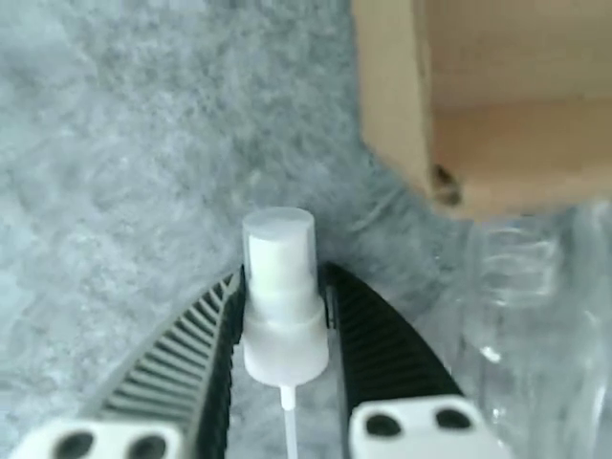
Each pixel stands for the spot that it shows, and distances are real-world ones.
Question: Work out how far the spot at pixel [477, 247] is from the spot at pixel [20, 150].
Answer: Roughly 14.6 centimeters

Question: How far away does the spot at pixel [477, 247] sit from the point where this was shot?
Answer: Roughly 13.7 centimeters

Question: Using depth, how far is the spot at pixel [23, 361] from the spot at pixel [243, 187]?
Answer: Roughly 10.9 centimeters

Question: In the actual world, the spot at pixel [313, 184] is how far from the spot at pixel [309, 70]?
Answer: Roughly 3.3 centimeters

